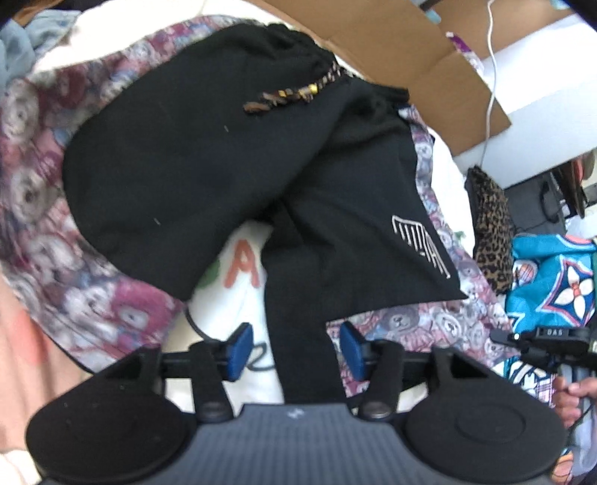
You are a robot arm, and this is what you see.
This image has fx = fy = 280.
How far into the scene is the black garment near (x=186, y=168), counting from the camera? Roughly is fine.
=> The estimated depth of the black garment near (x=186, y=168) from the camera is 20 cm.
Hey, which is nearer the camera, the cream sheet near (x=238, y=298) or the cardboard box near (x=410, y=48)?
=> Between the cream sheet near (x=238, y=298) and the cardboard box near (x=410, y=48), the lens is nearest to the cream sheet.
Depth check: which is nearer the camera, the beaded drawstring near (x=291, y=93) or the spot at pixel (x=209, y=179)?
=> Of the beaded drawstring near (x=291, y=93) and the spot at pixel (x=209, y=179), the camera is closer to the spot at pixel (x=209, y=179).
